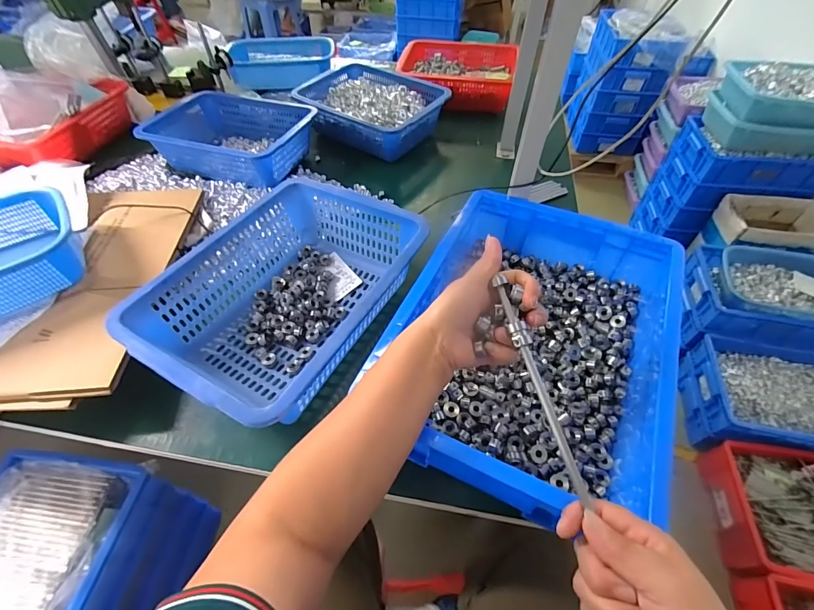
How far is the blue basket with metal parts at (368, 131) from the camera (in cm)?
90.5
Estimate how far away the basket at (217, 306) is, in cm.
53.9
